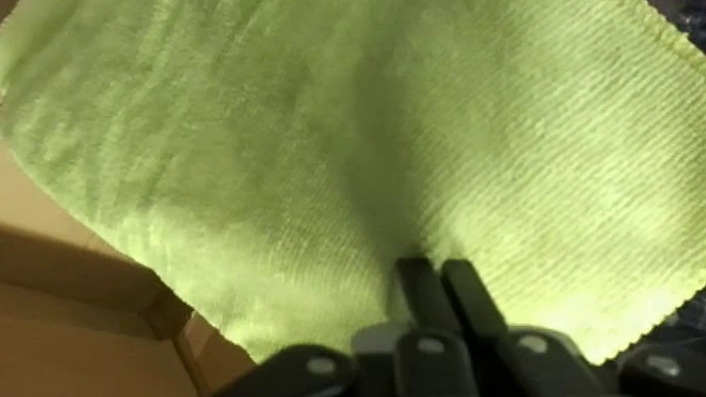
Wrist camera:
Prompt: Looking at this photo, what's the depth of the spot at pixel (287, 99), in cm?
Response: 19.1 centimeters

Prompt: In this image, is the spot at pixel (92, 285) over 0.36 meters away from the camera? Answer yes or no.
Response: yes

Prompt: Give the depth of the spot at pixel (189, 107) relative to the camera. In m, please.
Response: 0.197 meters

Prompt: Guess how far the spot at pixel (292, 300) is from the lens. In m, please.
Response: 0.193 meters

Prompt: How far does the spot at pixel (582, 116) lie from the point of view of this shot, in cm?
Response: 17.0 centimeters

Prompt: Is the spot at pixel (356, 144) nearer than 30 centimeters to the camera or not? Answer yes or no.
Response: yes

